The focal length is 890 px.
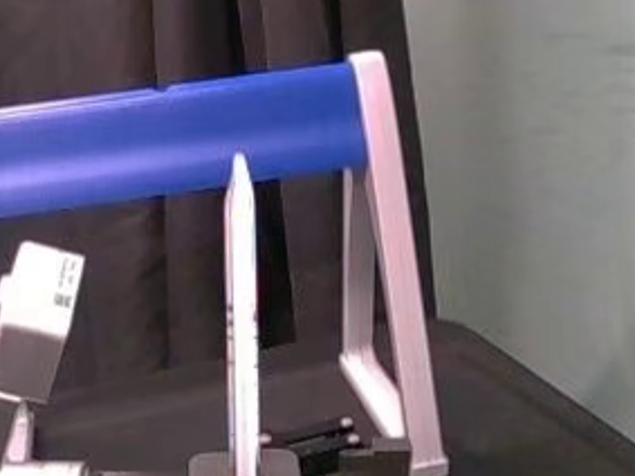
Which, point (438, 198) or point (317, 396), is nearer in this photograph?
point (317, 396)

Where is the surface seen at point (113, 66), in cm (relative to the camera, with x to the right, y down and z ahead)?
(-27.2, -22.9, 114.3)

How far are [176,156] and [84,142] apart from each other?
0.060 meters

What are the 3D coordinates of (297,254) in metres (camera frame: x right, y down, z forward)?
(-0.025, 0.018, 1.012)

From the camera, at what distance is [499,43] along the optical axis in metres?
1.196

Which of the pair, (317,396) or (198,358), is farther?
(198,358)

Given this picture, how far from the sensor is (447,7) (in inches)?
51.13

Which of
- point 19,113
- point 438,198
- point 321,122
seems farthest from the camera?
point 438,198

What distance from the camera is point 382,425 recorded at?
0.669 metres

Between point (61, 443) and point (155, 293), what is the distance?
0.514m

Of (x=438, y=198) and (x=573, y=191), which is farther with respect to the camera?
(x=438, y=198)

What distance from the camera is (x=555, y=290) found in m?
1.213

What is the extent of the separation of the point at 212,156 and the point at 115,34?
631 mm

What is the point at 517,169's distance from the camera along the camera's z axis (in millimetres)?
1225

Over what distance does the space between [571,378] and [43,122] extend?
0.878m

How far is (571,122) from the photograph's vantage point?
1097mm

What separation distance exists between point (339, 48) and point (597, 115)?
1.040 ft

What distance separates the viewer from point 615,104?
101.2cm

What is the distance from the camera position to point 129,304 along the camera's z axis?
1203mm

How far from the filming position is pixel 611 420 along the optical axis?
1161 millimetres

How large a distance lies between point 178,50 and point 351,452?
727mm

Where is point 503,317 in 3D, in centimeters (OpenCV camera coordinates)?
(26.5, 11.3, 134.9)

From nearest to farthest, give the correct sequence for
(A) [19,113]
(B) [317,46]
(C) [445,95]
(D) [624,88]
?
(A) [19,113]
(B) [317,46]
(D) [624,88]
(C) [445,95]
